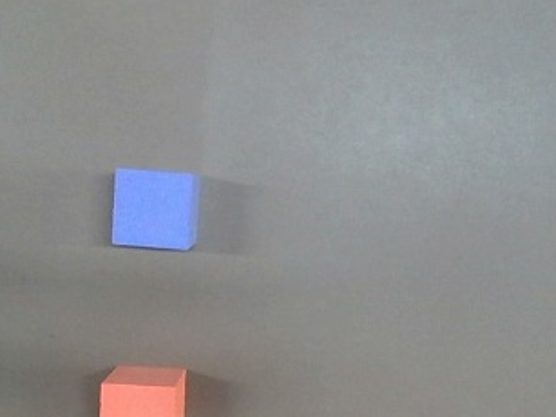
range to the orange block at pixel (145,408) = 22 inches
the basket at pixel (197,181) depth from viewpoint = not in view
